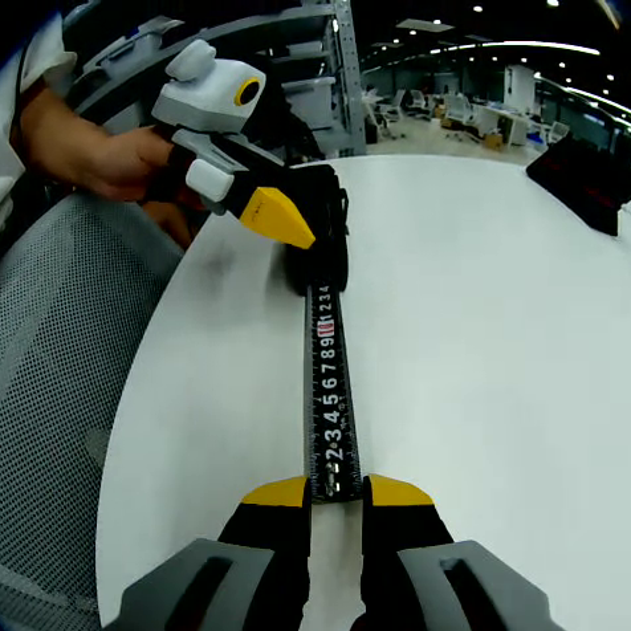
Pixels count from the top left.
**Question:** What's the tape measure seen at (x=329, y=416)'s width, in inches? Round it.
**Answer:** 1 inch or so.

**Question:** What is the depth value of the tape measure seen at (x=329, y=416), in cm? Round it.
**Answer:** Its depth is about 13 centimeters.

